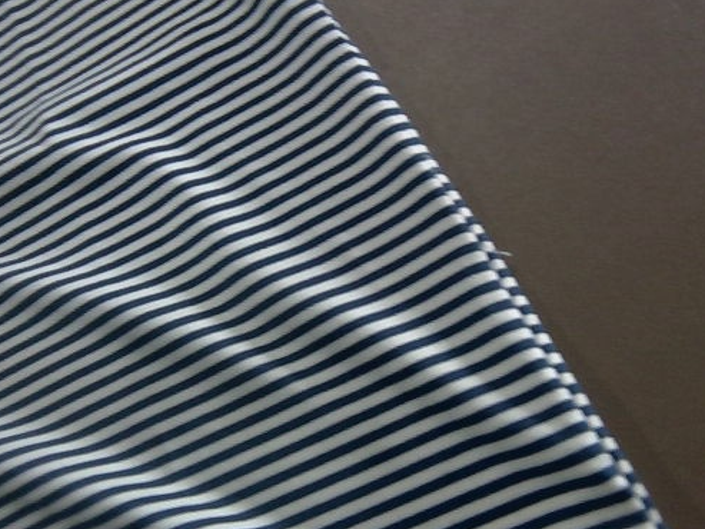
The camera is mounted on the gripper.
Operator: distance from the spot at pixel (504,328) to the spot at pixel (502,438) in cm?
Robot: 3.0
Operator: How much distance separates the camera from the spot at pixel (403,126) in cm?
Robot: 20.4
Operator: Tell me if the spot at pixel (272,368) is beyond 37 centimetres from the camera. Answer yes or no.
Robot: No
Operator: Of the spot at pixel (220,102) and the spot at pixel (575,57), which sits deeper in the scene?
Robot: spot at pixel (220,102)
